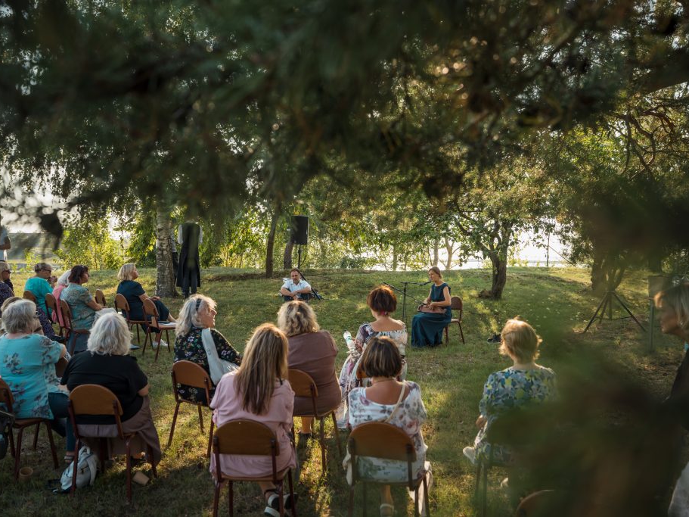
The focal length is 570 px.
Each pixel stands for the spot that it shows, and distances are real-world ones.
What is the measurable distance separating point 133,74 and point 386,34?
699 millimetres

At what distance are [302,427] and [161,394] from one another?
211 centimetres

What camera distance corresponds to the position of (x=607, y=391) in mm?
1182

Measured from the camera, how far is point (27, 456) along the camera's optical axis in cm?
482

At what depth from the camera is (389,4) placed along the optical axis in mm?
1254

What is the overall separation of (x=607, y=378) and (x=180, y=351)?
4.34 meters

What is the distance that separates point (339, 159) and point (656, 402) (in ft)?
3.97

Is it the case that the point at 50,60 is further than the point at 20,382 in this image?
No

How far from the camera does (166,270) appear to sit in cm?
1336

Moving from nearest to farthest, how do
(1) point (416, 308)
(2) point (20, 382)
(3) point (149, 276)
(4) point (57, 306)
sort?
1. (2) point (20, 382)
2. (4) point (57, 306)
3. (1) point (416, 308)
4. (3) point (149, 276)

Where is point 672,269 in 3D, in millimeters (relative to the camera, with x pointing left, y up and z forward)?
(-776, -27, 1324)

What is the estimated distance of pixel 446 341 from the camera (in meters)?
9.85

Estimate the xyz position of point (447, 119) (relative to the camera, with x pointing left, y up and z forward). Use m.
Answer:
(-0.37, 0.49, 2.01)

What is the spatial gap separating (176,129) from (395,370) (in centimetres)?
246

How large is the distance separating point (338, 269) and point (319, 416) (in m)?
15.2

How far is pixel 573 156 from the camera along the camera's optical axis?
7.34 ft

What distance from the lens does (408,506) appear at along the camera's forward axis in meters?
4.01

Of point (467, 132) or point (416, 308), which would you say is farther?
point (416, 308)

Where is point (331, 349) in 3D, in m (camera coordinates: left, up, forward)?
(0.11, -0.79, 4.95)

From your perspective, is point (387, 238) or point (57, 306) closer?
point (57, 306)

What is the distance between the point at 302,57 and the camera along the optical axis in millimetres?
1248

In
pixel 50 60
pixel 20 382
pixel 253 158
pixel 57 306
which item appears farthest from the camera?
pixel 57 306

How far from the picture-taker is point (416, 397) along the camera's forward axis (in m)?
3.68
